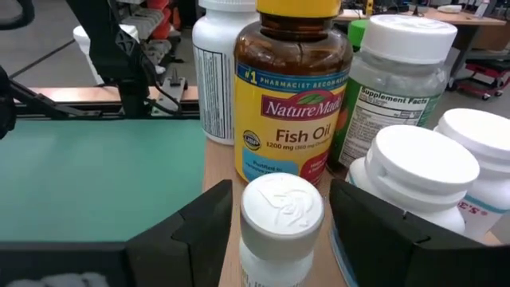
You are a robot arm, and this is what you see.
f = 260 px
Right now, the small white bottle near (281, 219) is 20 mm from the gripper tips.
